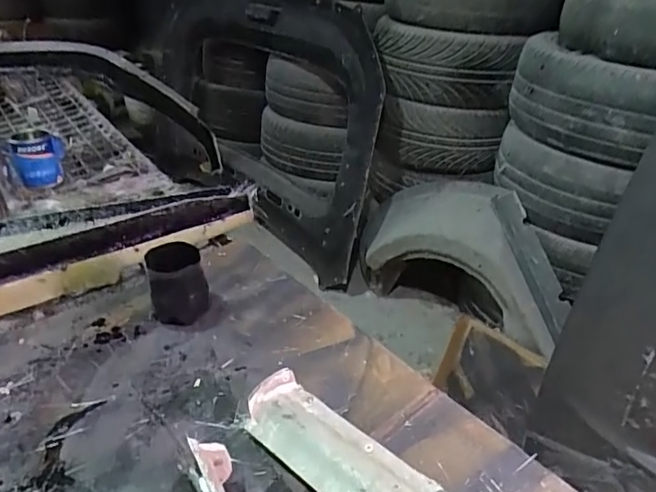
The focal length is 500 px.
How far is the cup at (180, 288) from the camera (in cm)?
90.6
